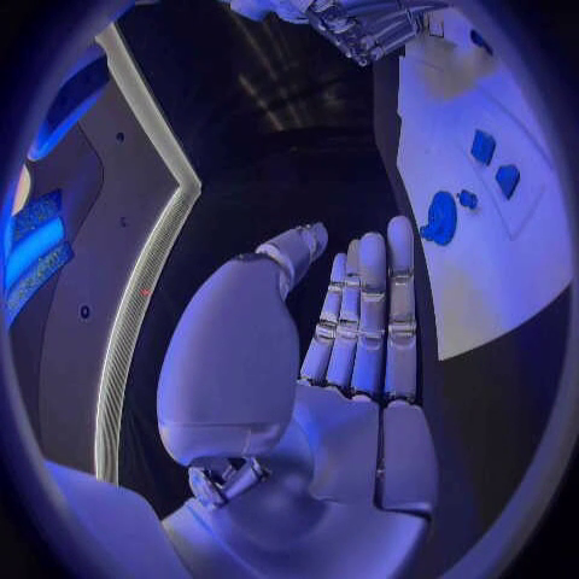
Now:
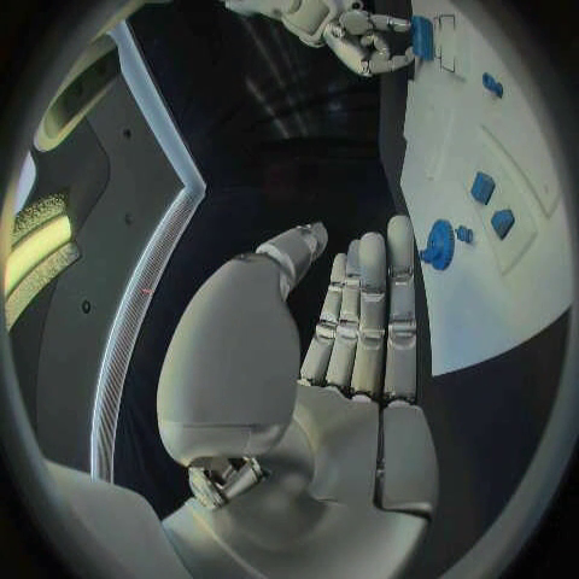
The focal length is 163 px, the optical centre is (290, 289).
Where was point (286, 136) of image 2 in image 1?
[280, 129]
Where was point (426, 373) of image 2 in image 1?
[431, 359]
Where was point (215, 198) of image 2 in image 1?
[211, 195]
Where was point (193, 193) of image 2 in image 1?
[189, 192]
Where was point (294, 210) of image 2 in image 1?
[290, 201]
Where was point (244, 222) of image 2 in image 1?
[240, 217]
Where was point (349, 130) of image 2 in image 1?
[343, 119]
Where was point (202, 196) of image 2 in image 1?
[197, 193]
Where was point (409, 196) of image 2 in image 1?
[406, 174]
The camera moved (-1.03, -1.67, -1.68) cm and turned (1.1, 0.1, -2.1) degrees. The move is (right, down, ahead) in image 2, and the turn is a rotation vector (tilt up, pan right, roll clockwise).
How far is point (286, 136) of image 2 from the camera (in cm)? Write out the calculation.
In image 1: (280, 129)
Lens distortion: too large to triangulate
Depth ≈ 100.8 cm
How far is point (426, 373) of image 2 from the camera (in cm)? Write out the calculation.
In image 1: (431, 359)
Lens distortion: too large to triangulate
Depth ≈ 22.3 cm
